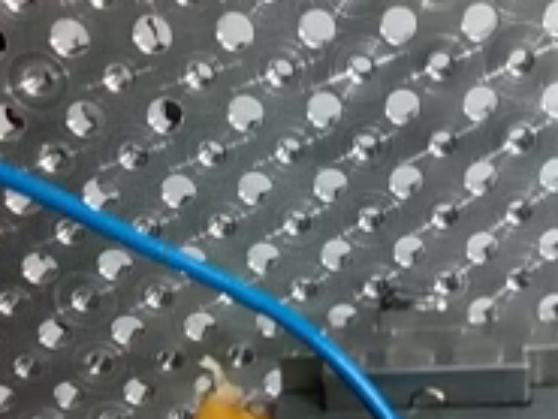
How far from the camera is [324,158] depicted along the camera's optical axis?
24.0cm

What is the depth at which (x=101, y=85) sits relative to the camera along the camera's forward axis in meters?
0.240

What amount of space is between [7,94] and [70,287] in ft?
0.175

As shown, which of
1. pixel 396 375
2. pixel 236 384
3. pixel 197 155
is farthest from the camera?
pixel 236 384

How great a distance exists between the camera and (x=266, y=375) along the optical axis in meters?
0.264

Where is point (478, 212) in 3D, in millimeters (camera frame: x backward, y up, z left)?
(-241, 0, -53)

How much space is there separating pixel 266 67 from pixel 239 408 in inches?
4.90

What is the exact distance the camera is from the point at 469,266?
246 millimetres

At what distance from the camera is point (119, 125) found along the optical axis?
0.243 meters

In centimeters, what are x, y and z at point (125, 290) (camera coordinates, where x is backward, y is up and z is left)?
(-25.9, -2.3, 4.2)

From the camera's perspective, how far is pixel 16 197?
25.4 cm

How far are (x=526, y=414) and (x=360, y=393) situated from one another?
23mm

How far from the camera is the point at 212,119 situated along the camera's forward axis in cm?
24.0

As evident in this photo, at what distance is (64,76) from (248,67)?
0.045 m

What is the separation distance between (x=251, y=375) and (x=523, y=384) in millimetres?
153

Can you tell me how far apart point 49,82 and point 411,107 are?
90 millimetres

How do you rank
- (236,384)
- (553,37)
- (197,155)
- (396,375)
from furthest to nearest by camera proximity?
(236,384) → (197,155) → (553,37) → (396,375)

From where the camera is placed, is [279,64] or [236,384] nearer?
[279,64]

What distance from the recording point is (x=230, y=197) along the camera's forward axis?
24.7 centimetres

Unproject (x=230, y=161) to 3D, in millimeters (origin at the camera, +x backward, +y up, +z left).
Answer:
(-243, 12, 12)

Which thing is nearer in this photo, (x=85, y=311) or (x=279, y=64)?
(x=279, y=64)

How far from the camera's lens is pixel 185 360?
0.868 feet

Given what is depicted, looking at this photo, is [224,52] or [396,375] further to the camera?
[224,52]
